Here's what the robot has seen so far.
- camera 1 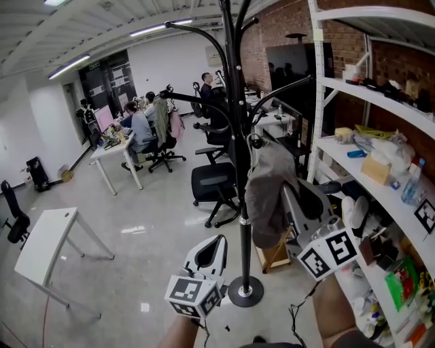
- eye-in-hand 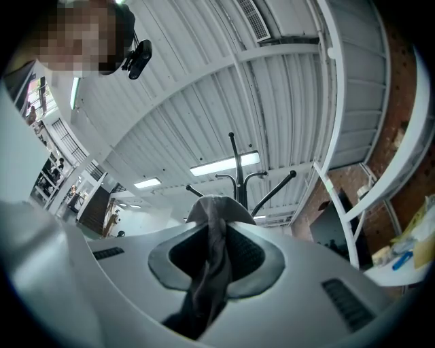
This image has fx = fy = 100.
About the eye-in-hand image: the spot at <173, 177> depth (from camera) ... 2.74m
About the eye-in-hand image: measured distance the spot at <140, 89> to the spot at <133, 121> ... 0.56m
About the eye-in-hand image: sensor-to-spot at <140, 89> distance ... 1.13m
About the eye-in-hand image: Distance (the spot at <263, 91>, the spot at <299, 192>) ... 2.81m
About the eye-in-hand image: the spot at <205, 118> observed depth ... 1.51m
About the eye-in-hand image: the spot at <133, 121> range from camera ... 1.39m
